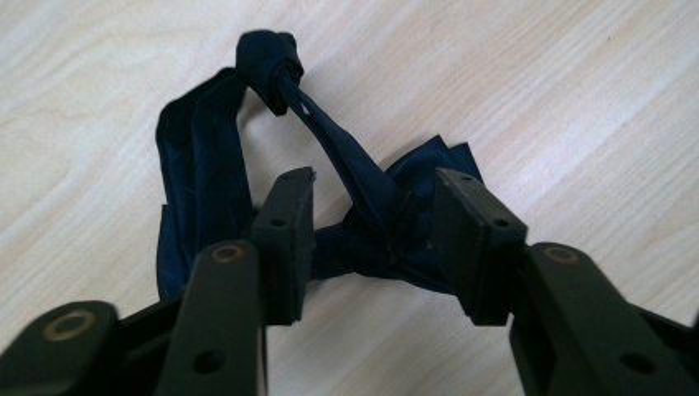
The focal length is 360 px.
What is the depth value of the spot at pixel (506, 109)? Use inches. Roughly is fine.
Somewhere near 5 in.
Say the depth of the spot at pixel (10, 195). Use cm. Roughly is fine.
Roughly 13 cm from the viewpoint.
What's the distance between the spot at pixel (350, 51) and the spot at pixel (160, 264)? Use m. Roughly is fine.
Close to 0.10 m.
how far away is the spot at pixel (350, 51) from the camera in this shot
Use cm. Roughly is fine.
It's roughly 13 cm from the lens.
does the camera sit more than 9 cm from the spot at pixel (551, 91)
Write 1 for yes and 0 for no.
1
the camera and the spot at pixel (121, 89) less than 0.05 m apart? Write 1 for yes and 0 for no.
0
